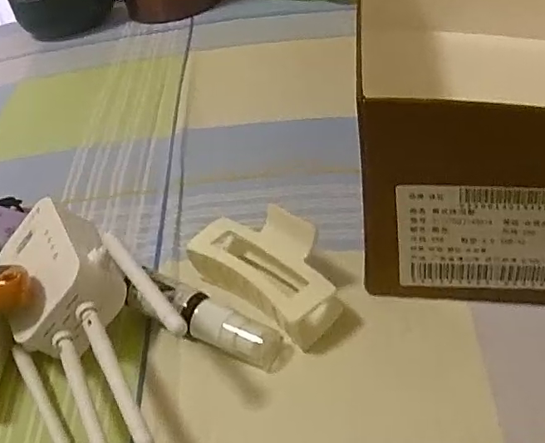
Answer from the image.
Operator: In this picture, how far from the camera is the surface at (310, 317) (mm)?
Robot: 299 millimetres from the camera.
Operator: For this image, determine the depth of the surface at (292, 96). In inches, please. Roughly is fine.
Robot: Estimated at 20 inches.
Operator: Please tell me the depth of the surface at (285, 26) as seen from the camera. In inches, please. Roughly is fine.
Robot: Maybe 24 inches.
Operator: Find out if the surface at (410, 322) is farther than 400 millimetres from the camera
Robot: No
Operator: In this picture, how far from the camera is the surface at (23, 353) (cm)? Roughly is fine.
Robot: The surface at (23, 353) sits about 31 centimetres away.
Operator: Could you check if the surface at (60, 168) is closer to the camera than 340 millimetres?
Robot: No
